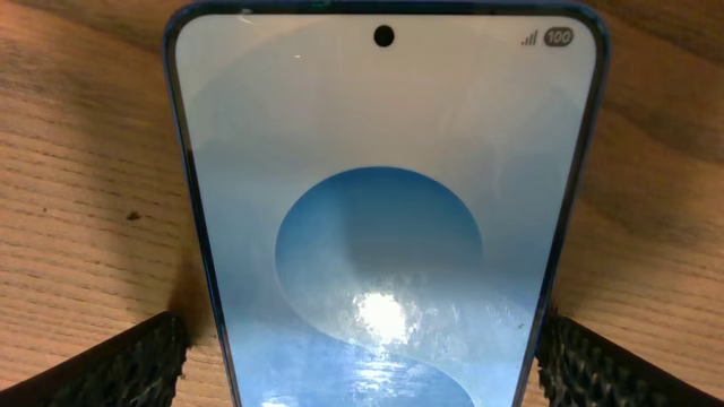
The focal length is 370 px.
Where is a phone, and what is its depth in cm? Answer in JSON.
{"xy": [386, 119], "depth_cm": 6.7}
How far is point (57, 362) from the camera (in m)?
0.10
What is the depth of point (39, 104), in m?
0.07
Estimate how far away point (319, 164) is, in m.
0.07
